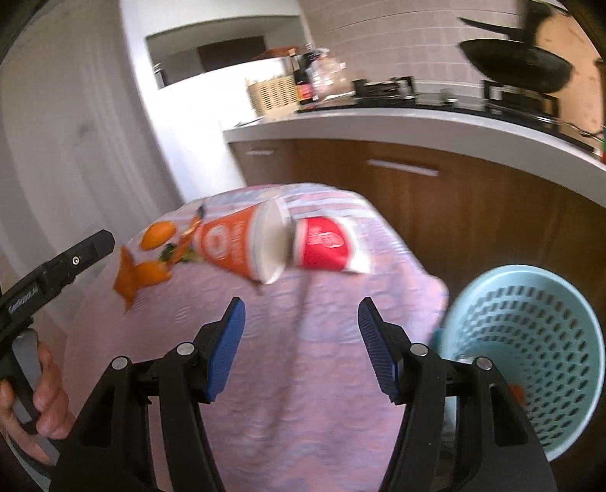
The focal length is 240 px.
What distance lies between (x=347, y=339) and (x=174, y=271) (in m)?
0.27

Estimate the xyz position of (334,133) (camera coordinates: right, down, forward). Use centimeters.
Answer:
(6.5, -23.0, 44.7)

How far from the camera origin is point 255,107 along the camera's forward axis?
83.1 cm

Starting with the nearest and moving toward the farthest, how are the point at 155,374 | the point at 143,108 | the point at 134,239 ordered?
the point at 155,374 → the point at 134,239 → the point at 143,108

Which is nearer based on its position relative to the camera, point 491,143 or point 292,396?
point 292,396

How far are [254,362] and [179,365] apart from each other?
0.14m

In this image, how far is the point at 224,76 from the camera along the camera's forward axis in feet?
2.32

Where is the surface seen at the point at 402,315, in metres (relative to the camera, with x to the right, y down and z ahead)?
(0.091, 0.064, 0.200)

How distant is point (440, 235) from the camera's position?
0.41 m

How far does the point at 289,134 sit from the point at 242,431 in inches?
23.34

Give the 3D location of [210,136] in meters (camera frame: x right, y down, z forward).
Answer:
(-0.346, -0.412, 0.778)

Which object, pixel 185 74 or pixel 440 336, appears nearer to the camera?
pixel 440 336

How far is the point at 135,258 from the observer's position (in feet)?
1.27

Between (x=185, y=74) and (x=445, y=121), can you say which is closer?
(x=445, y=121)

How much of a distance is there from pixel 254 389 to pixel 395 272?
7.08 inches

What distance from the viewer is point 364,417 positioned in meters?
0.14

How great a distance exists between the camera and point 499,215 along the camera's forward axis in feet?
0.93

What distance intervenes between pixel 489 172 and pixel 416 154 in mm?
131

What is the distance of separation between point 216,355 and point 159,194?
1.19m

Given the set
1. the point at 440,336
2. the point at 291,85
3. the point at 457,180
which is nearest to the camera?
the point at 440,336

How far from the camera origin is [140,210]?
97.3cm

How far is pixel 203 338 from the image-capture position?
8.3 cm

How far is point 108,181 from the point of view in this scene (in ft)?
2.67
